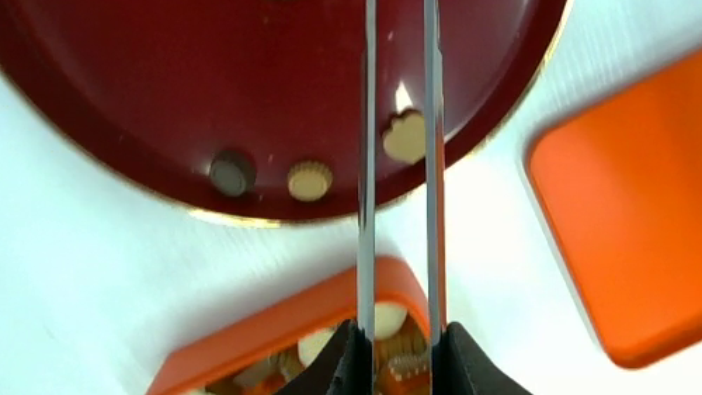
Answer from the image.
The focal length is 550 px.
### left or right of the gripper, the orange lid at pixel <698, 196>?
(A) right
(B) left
(A) right

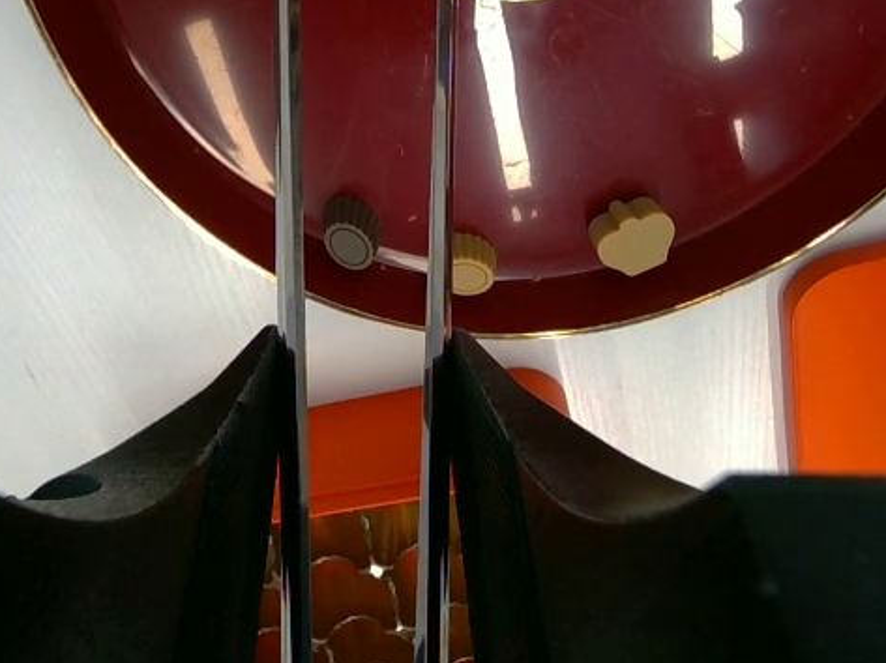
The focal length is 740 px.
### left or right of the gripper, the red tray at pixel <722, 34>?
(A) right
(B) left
(A) right

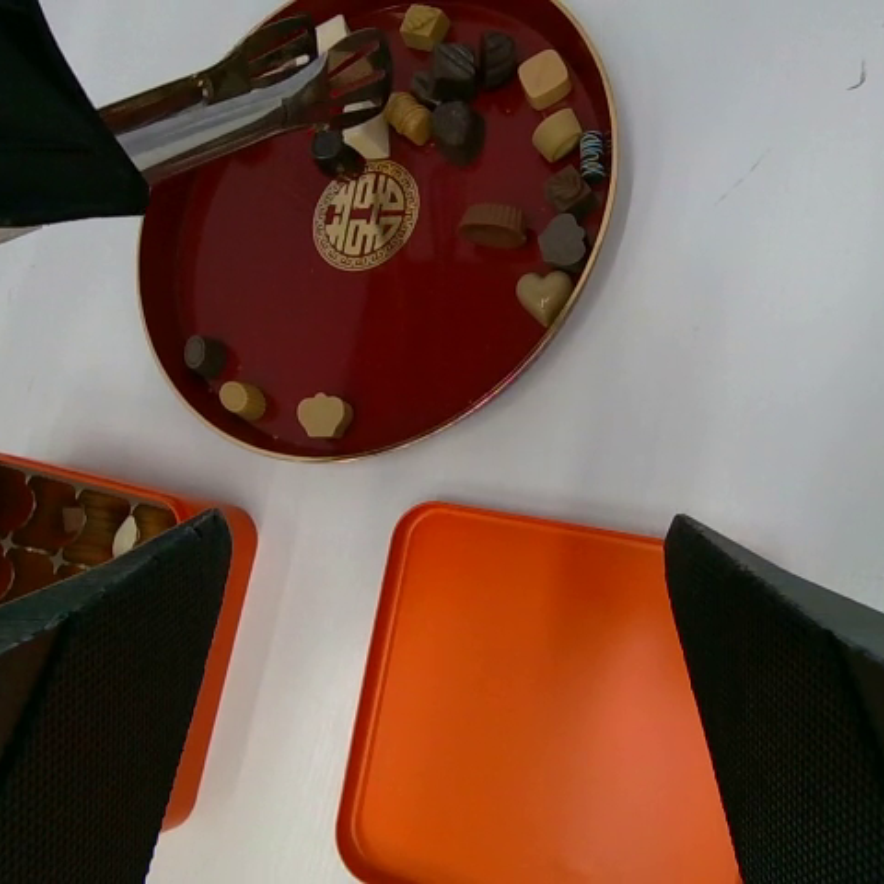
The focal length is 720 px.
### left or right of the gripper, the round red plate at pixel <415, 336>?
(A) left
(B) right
(A) left

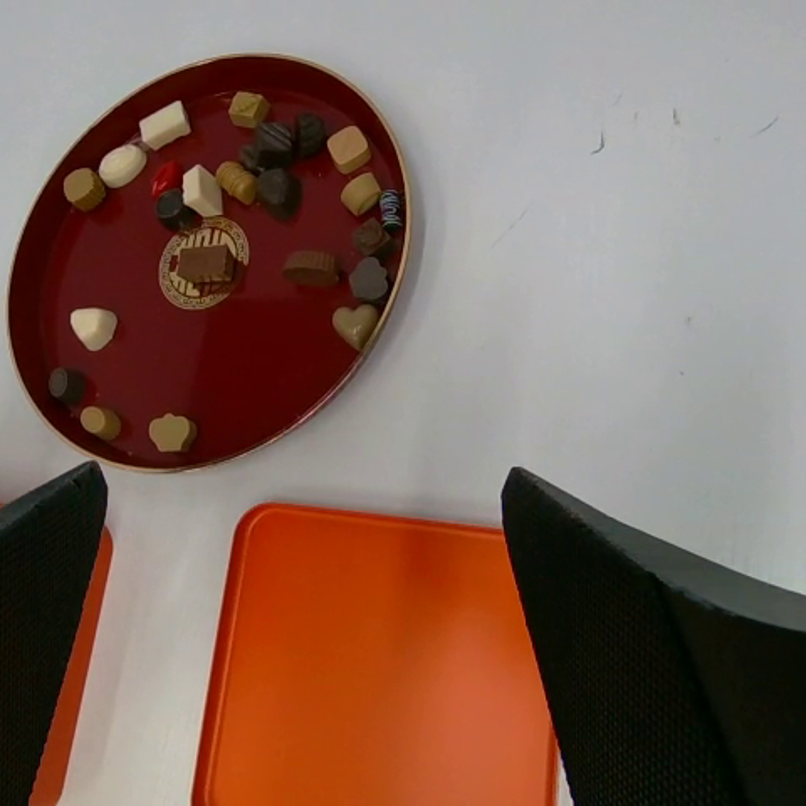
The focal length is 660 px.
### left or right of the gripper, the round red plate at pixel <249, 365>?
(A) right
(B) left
(B) left

